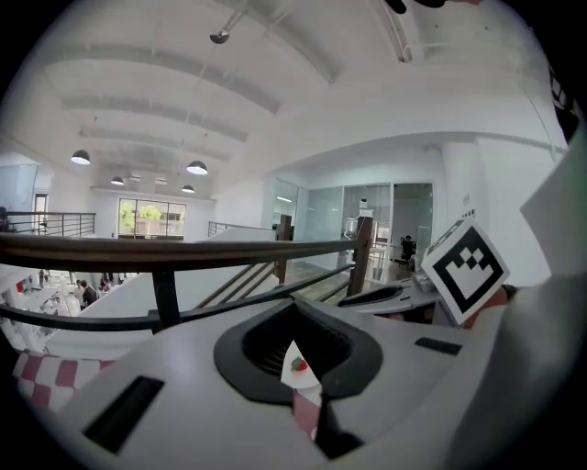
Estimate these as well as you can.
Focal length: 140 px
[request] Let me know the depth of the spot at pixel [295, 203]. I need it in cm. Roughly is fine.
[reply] 425
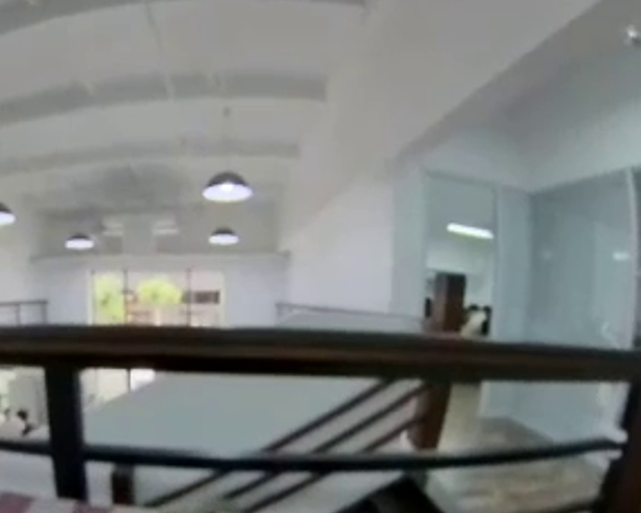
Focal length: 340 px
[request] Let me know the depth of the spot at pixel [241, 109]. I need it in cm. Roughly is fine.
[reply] 443
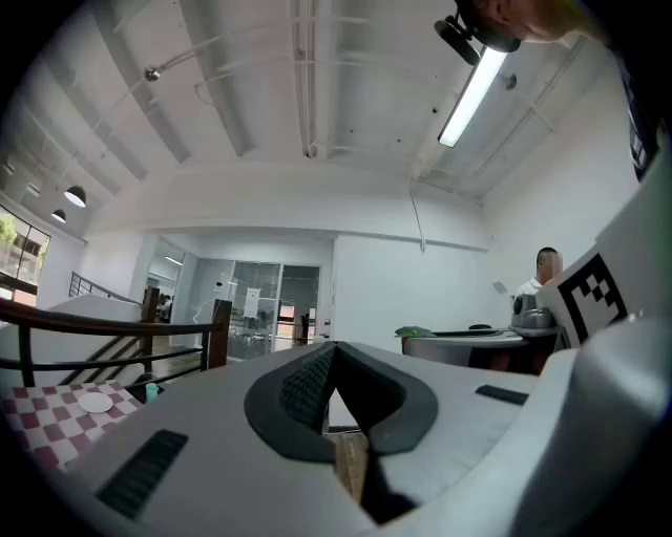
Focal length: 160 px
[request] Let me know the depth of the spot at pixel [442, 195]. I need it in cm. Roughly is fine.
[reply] 207
